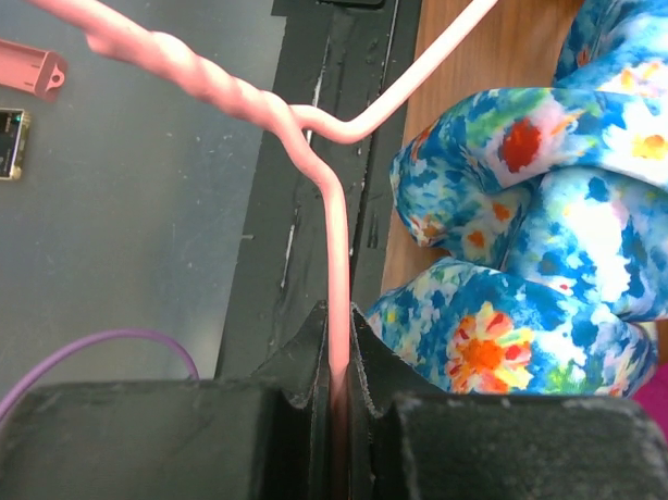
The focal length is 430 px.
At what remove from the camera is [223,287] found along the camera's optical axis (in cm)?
42.0

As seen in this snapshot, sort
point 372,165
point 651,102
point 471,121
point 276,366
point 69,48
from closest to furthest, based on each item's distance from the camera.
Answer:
point 276,366 → point 651,102 → point 471,121 → point 372,165 → point 69,48

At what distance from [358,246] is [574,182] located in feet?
0.850

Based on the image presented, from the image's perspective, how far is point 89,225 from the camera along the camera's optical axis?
450 mm

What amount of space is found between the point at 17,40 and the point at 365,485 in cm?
63.1

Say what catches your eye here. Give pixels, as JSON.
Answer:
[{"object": "hanger wire", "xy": [336, 241]}]

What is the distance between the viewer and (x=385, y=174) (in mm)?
418

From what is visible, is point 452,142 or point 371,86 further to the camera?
point 371,86

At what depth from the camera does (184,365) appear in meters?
0.415

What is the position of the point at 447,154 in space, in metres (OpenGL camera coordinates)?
(0.063, 0.053, -0.237)

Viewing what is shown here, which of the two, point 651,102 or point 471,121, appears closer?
point 651,102

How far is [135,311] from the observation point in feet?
1.410

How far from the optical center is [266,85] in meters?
0.443

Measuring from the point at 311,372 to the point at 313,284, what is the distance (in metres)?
0.324

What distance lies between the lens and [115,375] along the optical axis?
42.4 centimetres

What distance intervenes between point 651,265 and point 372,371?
0.452ft

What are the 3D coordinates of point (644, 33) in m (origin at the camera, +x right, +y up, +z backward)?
(0.126, 0.088, -0.171)

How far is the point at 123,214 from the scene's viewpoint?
44.6 centimetres
